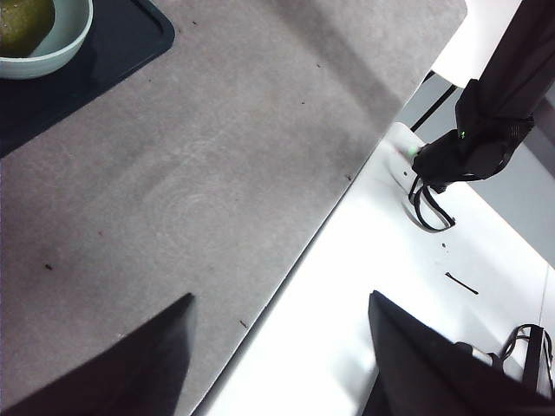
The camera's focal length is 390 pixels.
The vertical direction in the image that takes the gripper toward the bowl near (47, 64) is up.
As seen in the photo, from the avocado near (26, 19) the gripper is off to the right.
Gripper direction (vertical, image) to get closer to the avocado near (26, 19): up.
